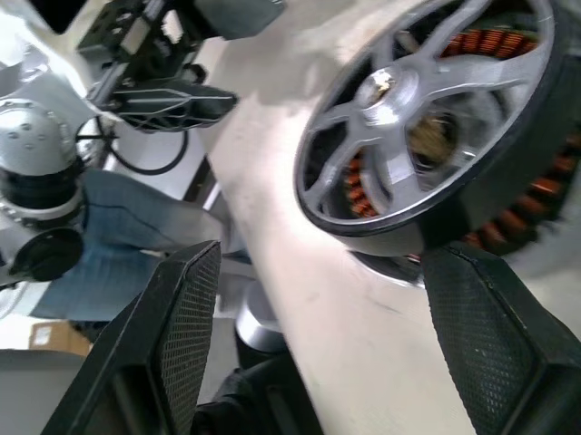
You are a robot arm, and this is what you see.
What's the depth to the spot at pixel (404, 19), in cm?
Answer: Somewhere near 11.0 centimetres.
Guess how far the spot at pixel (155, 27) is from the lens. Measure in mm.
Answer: That's 190 millimetres.
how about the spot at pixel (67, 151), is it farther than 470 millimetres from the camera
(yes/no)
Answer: No
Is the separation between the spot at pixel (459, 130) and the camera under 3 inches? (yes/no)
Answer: No
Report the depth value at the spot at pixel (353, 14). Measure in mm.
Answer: 198 millimetres from the camera.
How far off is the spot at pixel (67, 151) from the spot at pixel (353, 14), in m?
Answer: About 0.223 metres.
